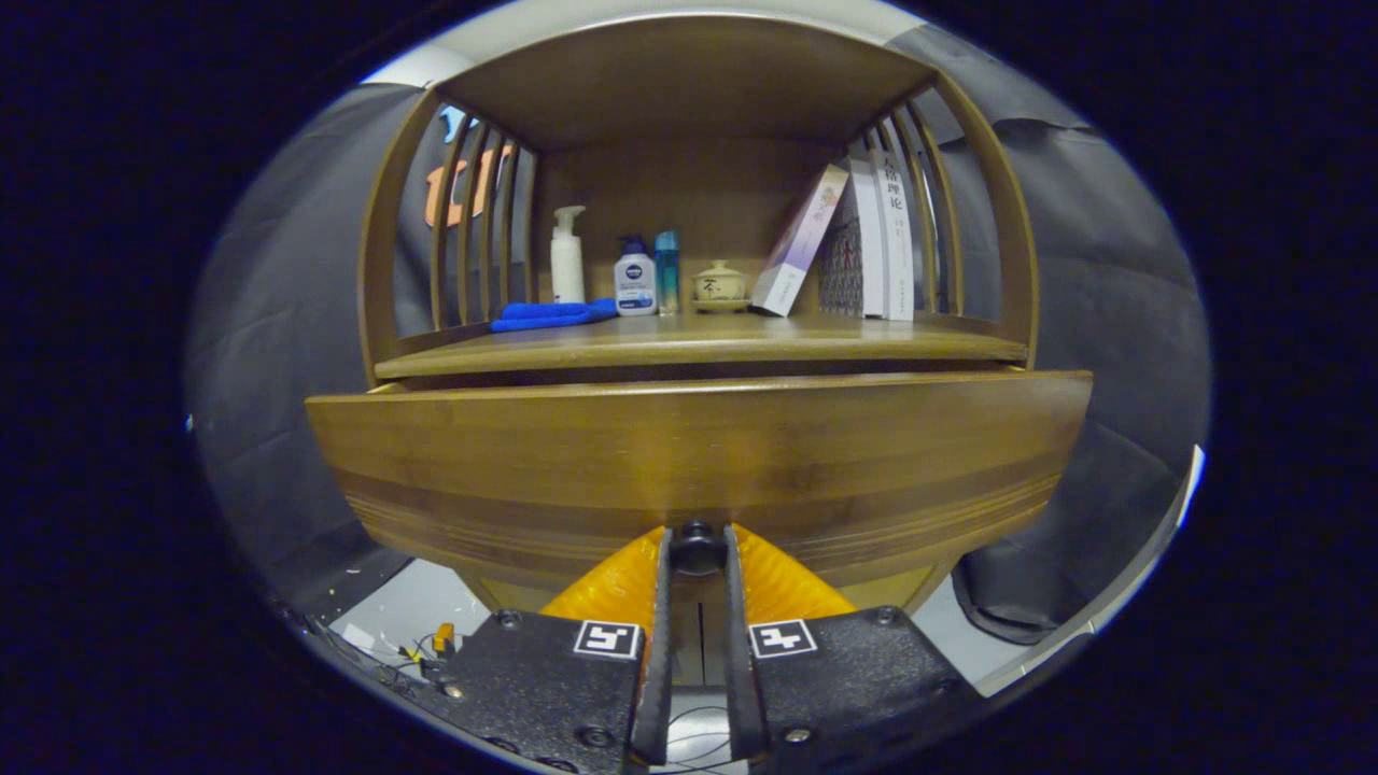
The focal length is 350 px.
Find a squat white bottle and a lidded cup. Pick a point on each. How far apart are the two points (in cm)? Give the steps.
Squat white bottle: at (636, 278), depth ~ 48.4 cm
Lidded cup: at (719, 283), depth ~ 45.2 cm
Offset across the image ~ 12.3 cm
Depth offset = 48.4 - 45.2 = 3.2 cm
Total distance = sqrt(offset across the image**2 + depth offset**2) = sqrt(12.3**2 + 3.2**2) = 12.7 cm
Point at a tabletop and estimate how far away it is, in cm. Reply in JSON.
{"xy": [701, 342], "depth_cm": 19.3}
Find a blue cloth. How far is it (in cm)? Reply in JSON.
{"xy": [552, 315], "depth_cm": 39.7}
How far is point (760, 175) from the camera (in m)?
0.465
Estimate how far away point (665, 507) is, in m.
0.153
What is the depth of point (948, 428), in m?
0.146
